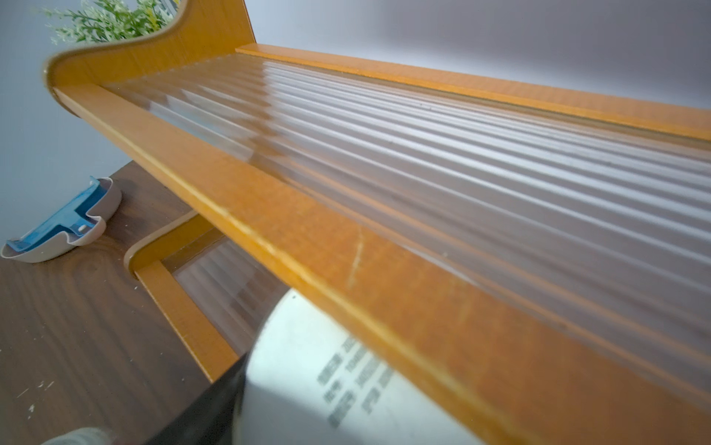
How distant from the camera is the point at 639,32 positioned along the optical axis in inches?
9.27

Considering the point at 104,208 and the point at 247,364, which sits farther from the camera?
the point at 104,208

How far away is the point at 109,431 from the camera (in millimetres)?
205

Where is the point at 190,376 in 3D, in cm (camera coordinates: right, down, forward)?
(-15.8, 12.7, 22.2)

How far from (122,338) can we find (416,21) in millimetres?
481

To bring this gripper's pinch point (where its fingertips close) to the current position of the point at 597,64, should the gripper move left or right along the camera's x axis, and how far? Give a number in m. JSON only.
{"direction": "right", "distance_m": 0.245}

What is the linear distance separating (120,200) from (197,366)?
30.2 cm

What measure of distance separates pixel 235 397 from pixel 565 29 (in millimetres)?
392

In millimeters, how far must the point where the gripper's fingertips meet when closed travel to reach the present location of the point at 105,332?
324

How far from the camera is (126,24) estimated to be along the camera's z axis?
24.6cm

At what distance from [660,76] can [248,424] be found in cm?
41.5

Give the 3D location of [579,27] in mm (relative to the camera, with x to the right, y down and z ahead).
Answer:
(218, -188, 254)

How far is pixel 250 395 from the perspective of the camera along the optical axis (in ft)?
0.235

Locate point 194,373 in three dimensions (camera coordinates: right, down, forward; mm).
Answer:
(-155, 125, 223)

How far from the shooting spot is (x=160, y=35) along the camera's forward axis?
183 mm

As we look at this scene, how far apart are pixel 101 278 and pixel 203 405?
359 mm

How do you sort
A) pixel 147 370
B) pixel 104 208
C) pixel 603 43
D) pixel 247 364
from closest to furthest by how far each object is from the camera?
1. pixel 247 364
2. pixel 147 370
3. pixel 603 43
4. pixel 104 208

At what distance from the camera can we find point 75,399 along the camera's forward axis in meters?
0.223

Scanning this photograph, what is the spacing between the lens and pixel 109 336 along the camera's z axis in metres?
0.256

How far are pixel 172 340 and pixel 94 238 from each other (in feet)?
0.623

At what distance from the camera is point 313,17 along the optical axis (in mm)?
401

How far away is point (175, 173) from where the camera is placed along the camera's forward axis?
0.091 m

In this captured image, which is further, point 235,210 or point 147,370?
point 147,370

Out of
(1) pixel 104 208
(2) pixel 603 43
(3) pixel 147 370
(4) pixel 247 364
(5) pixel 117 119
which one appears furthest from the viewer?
(1) pixel 104 208

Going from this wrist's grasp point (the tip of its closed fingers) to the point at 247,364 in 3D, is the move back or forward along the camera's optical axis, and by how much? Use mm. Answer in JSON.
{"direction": "back", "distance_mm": 17}

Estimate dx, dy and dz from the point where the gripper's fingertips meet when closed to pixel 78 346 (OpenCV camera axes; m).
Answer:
(-0.294, 0.065, 0.158)

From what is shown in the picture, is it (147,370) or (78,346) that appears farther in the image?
(78,346)
